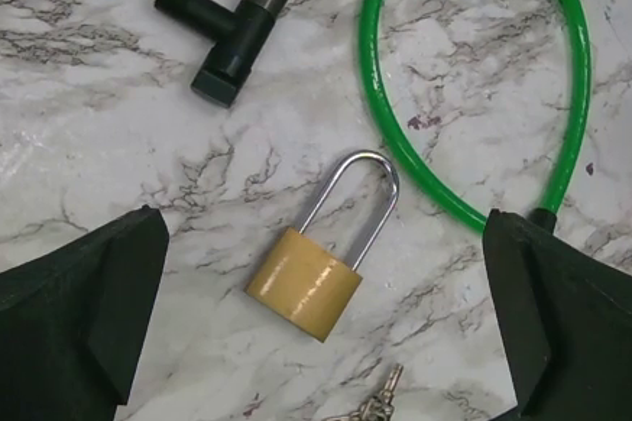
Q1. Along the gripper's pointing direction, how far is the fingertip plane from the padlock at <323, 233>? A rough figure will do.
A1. 10 cm

